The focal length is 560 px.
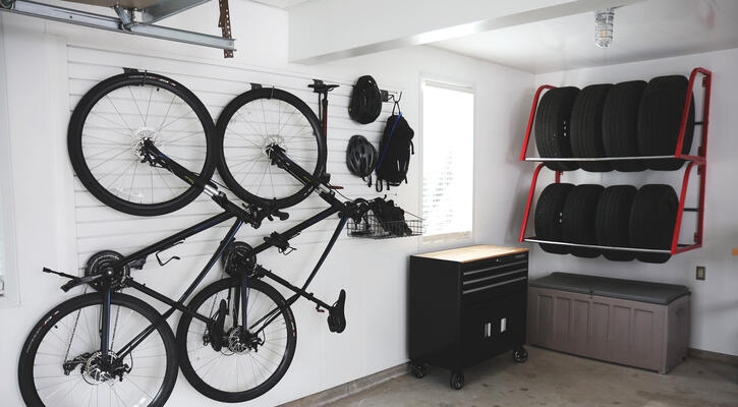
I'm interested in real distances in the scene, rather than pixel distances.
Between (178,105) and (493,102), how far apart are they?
304cm

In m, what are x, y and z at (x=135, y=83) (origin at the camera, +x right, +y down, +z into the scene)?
(-1.16, -0.60, 2.81)

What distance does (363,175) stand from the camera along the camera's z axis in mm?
3908

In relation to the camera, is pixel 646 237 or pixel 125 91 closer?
pixel 125 91

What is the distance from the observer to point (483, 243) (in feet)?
16.7

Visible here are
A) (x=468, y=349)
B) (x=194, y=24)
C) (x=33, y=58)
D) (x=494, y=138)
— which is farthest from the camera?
(x=494, y=138)

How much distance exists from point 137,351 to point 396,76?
255 cm

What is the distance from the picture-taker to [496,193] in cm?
524

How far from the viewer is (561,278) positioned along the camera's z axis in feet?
17.3

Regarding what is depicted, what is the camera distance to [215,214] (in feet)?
10.5

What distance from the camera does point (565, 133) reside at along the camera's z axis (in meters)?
4.83

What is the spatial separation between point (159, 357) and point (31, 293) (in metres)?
0.72

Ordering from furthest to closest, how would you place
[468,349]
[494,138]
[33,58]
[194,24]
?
1. [494,138]
2. [468,349]
3. [194,24]
4. [33,58]

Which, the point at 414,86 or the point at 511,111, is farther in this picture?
the point at 511,111

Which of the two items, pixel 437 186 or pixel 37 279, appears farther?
pixel 437 186

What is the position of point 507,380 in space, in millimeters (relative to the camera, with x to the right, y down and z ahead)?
(1066, 1360, 4340)

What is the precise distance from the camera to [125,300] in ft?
9.00

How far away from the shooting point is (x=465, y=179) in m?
4.93

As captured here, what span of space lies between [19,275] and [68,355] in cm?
45

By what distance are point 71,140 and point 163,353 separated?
119 centimetres

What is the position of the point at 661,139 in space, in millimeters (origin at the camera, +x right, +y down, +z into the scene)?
(2162, -471, 4172)

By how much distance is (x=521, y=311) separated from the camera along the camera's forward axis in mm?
4676

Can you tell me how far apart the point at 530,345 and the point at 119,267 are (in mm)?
3800
